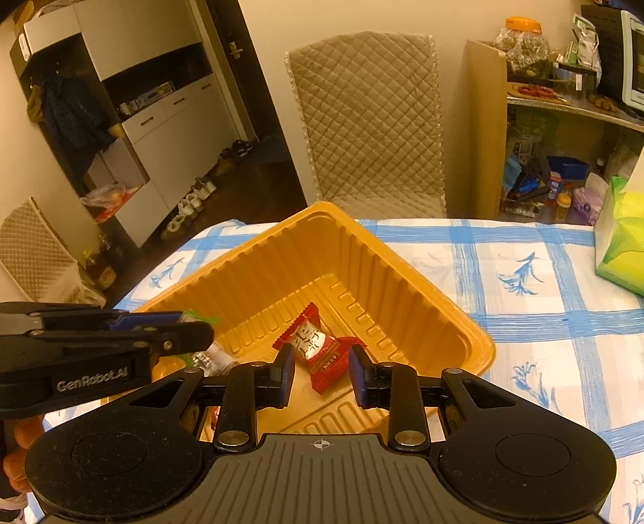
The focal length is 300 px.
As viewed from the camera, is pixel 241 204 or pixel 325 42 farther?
pixel 241 204

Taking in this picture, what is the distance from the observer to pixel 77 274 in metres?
1.232

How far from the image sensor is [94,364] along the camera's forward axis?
0.283 feet

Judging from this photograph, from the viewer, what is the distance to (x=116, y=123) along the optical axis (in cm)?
146.8

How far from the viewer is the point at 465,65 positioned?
71.9 centimetres

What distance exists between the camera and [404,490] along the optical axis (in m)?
0.042

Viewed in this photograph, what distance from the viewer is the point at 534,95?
454 mm

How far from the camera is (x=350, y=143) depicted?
0.855m

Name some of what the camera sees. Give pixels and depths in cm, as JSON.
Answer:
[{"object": "red wrapped snack", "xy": [317, 350], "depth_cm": 21.9}, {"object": "blue-checked tablecloth", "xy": [523, 258], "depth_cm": 26.3}]

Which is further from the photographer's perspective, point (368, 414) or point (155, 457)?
point (368, 414)

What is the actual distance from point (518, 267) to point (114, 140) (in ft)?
7.441

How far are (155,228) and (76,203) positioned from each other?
0.652 metres

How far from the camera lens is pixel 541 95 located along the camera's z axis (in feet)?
1.464

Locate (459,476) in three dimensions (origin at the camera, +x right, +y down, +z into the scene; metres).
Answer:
(0.026, 0.037, 0.043)

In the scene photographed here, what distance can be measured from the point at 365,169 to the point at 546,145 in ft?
2.223

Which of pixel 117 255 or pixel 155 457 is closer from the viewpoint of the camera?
pixel 155 457

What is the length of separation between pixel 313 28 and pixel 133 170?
5.307ft

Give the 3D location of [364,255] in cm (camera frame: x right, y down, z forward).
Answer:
(3.5, -1.9, 24.3)
